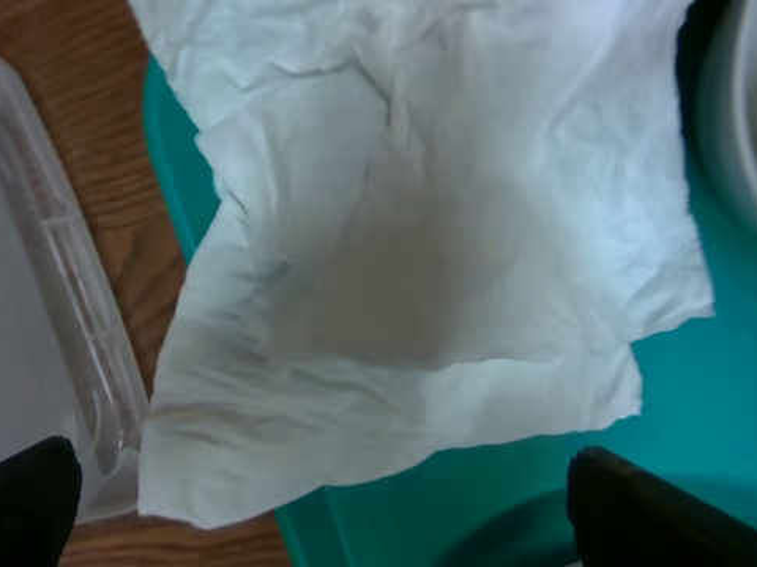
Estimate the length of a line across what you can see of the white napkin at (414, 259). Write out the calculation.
Real size ≈ 14.9 cm
Edges: (190, 263), (700, 255)
Size in the image = sqrt((700 - 190)^2 + (263 - 255)^2) = 510 px
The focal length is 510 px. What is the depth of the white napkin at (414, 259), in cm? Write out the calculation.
Distance from the camera = focal length * real size / size in the image = 510 * 14.9 / 510 = 14.9 cm
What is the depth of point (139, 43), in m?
0.18
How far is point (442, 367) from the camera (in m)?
0.16
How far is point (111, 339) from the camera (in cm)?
20.7
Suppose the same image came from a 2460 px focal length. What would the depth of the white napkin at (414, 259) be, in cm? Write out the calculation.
Distance from the camera = focal length * real size / size in the image = 2460 * 14.9 / 510 = 71.9 cm
